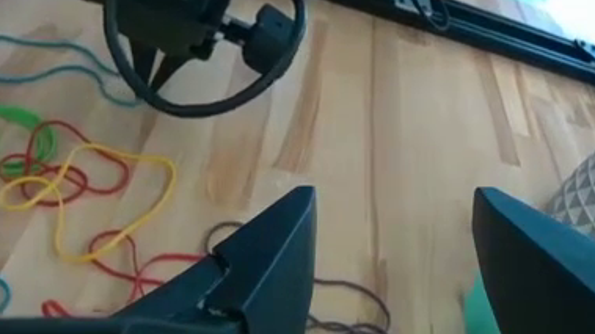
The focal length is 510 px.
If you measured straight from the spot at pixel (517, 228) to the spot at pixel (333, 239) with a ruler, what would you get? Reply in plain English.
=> A string stretched from the spot at pixel (517, 228) to the spot at pixel (333, 239) would measure 0.32 metres.
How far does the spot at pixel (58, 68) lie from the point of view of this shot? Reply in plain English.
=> Measured from the camera, the spot at pixel (58, 68) is 0.43 metres away.
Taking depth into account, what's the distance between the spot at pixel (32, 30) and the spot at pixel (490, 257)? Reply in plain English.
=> distance from the spot at pixel (32, 30) to the spot at pixel (490, 257) is roughly 0.46 metres
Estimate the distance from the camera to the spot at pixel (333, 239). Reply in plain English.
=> The distance from the camera to the spot at pixel (333, 239) is 0.40 metres.
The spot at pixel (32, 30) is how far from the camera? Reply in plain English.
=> The distance from the camera to the spot at pixel (32, 30) is 0.45 metres.
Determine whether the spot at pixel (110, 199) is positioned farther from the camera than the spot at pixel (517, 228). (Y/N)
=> Y
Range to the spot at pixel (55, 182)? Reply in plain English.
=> In camera coordinates, the spot at pixel (55, 182) has a depth of 0.36 metres.
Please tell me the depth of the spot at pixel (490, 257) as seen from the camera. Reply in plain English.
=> The spot at pixel (490, 257) appears at a camera distance of 0.09 metres.
